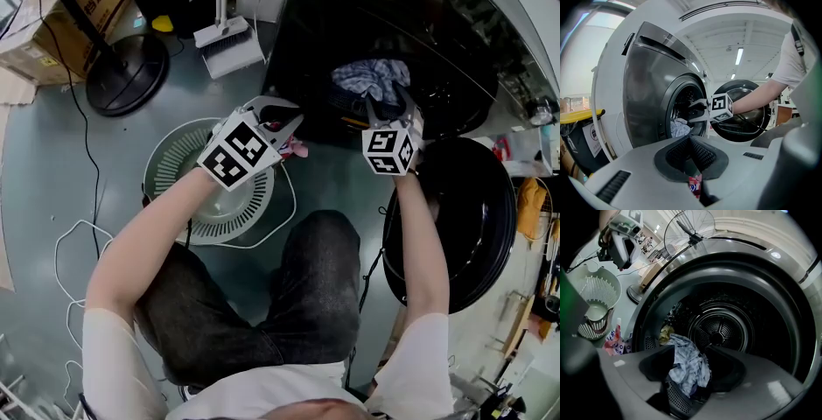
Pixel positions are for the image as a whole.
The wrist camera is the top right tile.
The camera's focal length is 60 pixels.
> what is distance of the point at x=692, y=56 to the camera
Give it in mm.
282 mm
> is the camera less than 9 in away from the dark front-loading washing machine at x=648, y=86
Yes
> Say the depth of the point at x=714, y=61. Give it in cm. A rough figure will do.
270 cm
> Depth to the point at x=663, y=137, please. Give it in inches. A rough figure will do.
7 in
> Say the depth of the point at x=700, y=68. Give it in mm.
380 mm
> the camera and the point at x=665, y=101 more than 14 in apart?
No
